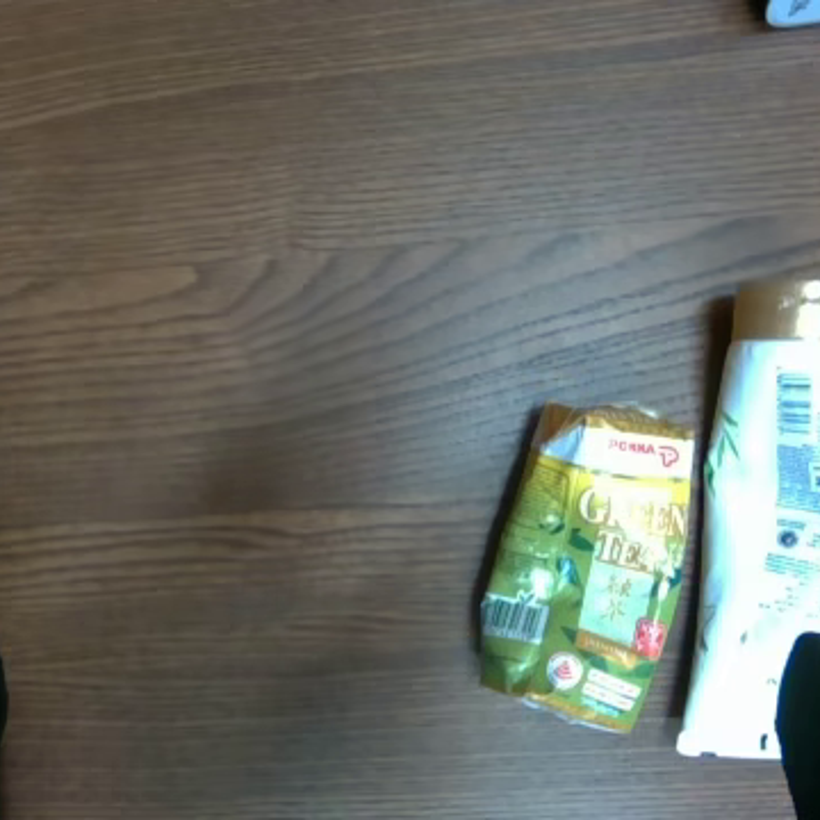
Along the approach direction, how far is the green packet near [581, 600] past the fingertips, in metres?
approx. 0.174 metres
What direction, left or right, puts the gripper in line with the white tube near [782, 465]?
right
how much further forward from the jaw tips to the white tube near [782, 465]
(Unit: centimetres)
approx. 19.4 centimetres
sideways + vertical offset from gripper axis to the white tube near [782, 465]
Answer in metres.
right by 0.167 metres, then down by 0.082 metres
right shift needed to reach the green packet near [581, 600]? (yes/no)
yes
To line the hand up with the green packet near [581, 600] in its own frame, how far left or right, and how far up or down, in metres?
right by 0.085 metres, then down by 0.135 metres
